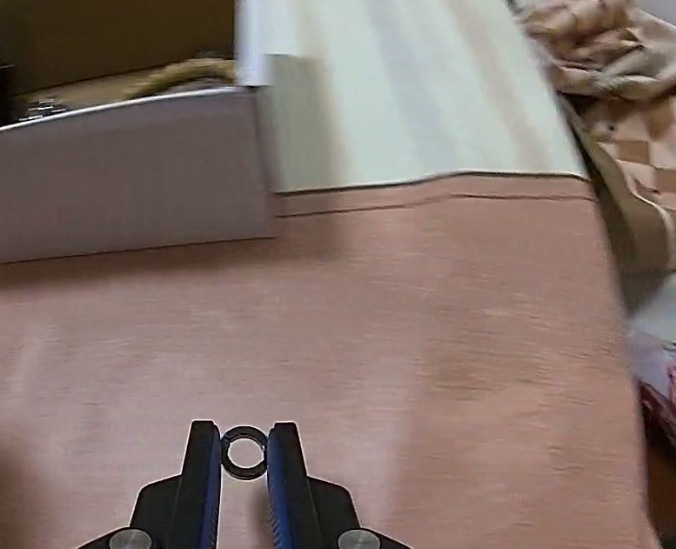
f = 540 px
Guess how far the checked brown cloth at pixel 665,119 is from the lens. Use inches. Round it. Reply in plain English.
Its depth is about 22in.
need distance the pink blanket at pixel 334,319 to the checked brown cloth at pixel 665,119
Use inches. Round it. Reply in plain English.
approx 24in
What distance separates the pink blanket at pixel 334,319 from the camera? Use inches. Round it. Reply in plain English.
About 7in.
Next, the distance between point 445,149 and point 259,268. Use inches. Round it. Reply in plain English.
Close to 4in.
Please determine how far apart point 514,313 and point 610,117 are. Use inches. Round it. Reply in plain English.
Roughly 23in in a straight line.
